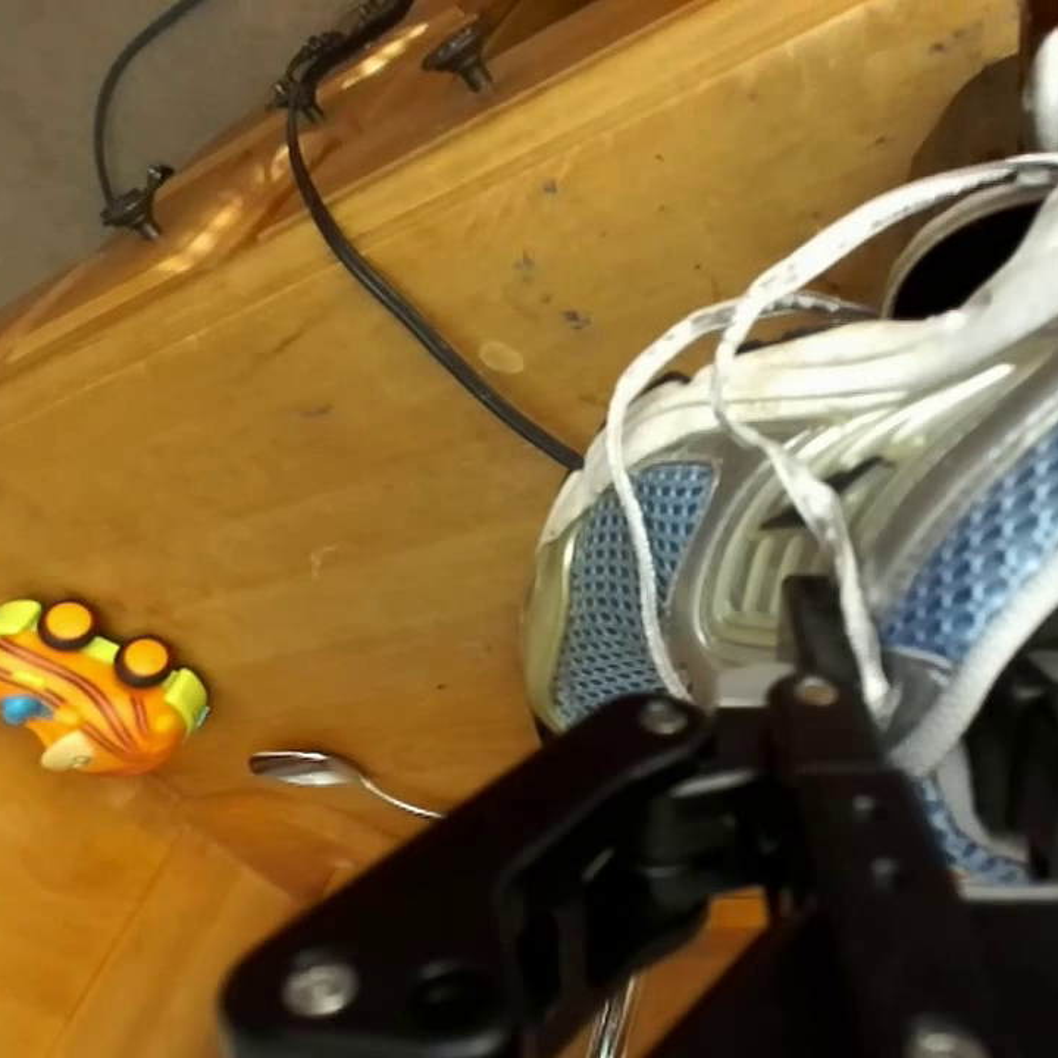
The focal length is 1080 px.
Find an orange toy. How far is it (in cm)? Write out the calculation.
Location: (90, 688)
Endpoints: (46, 767), (109, 636)
Apparent size = √((109 - 46)² + (767 - 636)²) = 145 px
True size ≈ 7.6 cm
Distance from the camera = focal length × true size / apparent size = 1080 × 7.6 / 145 = 56.6 cm
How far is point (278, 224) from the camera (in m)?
0.396
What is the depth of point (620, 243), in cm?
34.9
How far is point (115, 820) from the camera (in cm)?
70.9
